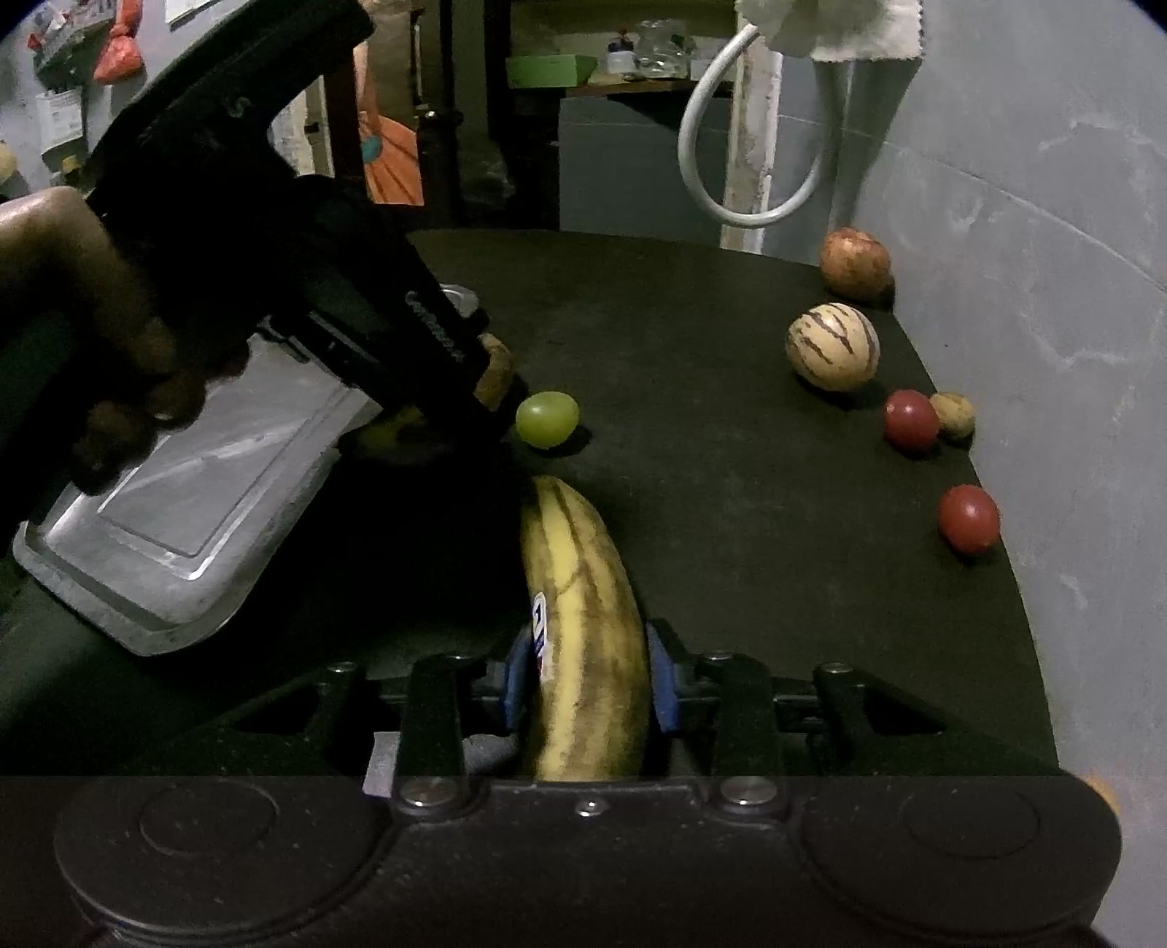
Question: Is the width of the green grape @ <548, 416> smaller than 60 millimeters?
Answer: yes

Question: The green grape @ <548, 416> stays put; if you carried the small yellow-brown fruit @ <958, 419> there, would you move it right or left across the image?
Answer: left

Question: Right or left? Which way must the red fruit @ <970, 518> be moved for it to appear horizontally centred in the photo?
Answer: left

